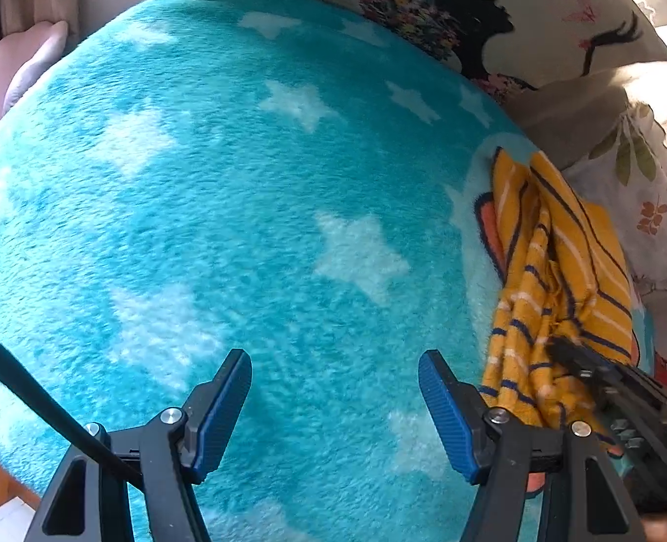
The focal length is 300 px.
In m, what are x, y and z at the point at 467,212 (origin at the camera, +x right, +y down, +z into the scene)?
(0.107, -0.047, 0.221)

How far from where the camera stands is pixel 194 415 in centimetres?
7.0

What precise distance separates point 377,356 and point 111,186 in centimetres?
17.0

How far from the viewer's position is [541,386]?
15.5 centimetres

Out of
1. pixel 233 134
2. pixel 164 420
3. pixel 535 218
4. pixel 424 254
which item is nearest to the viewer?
pixel 164 420

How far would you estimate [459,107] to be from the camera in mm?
273

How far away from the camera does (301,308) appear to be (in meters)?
0.148

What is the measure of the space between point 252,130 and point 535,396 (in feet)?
0.826

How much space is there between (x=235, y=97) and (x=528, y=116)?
0.425 meters

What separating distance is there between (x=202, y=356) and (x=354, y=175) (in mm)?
137

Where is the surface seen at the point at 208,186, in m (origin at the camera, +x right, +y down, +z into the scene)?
(-0.066, -0.045, 0.147)

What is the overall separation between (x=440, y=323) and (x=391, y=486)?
0.103 metres

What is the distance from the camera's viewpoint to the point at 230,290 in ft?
0.450

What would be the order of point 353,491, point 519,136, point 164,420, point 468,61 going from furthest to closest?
point 519,136 > point 468,61 > point 353,491 > point 164,420

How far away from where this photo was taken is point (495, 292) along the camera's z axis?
0.207m

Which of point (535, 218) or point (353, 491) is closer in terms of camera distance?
point (353, 491)

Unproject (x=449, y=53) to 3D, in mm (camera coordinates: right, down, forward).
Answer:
(128, -242, 254)

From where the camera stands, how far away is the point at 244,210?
0.496 feet

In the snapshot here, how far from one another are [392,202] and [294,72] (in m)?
0.128

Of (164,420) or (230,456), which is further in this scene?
(230,456)

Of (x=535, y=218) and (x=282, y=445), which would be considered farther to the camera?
(x=535, y=218)

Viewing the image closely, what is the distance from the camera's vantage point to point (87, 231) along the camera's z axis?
0.114 m

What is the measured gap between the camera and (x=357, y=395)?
145 millimetres
